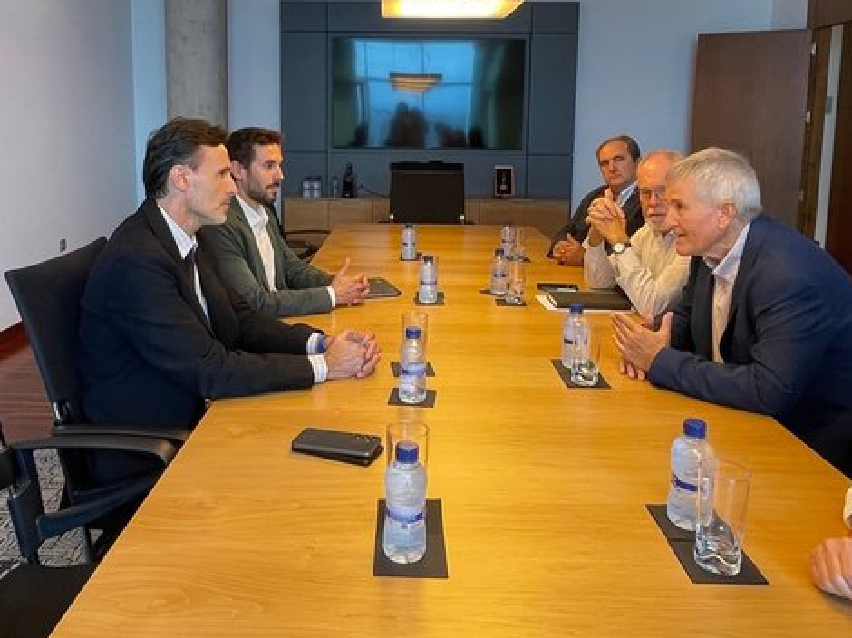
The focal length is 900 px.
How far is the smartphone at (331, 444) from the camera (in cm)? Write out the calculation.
Opposite edges: (292, 440), (383, 452)
Real span across the view ≈ 16.6 cm
Span in pixels = sqrt((383 - 292)^2 + (452 - 440)^2) = 92 px
Depth = focal length * real span / span in pixels = 900 * 16.6 / 92 = 162.4 cm
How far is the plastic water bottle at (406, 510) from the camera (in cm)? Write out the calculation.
Opposite edges: (404, 440), (403, 565)
Real span across the view ≈ 17.1 cm
Span in pixels = sqrt((404 - 403)^2 + (565 - 440)^2) = 125 px
Depth = focal length * real span / span in pixels = 900 * 17.1 / 125 = 123.1 cm
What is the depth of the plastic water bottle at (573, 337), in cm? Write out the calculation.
Opposite edges: (576, 303), (576, 370)
Real span across the view ≈ 16.0 cm
Span in pixels = 370 - 303 = 67 px
Depth = focal length * real span / span in pixels = 900 * 16.0 / 67 = 214.9 cm
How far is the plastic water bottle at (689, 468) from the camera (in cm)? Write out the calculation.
Opposite edges: (693, 417), (685, 532)
Real span across the view ≈ 17.4 cm
Span in pixels = sqrt((693 - 685)^2 + (532 - 417)^2) = 115 px
Depth = focal length * real span / span in pixels = 900 * 17.4 / 115 = 136.2 cm
